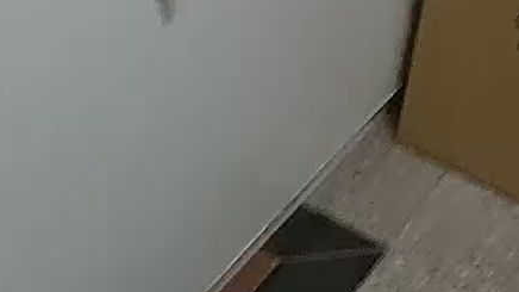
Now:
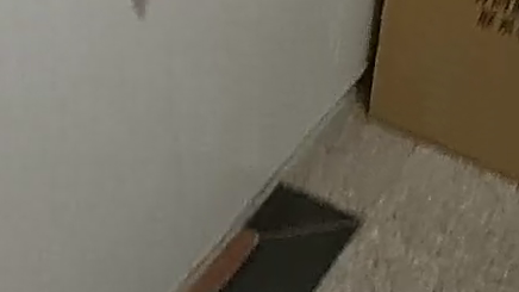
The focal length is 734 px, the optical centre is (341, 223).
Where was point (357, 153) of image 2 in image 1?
[383, 178]
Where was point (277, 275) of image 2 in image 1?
out of view
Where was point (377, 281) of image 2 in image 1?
out of view
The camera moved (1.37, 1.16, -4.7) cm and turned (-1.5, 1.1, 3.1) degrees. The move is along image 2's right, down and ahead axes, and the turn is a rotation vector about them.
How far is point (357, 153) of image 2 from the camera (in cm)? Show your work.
Match in image 1: (383, 178)
Lens distortion: small
Corrected for the turn = (383, 178) rotated by (1.5, -1.1, -3.1) degrees = (366, 157)
Parallax in x = 366 - 357 = 9 px, too small to triangulate
Depth ≈ 124.9 cm
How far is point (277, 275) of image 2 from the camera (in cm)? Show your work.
Match in image 1: out of view, so can't triangulate
Depth ≈ 107.5 cm
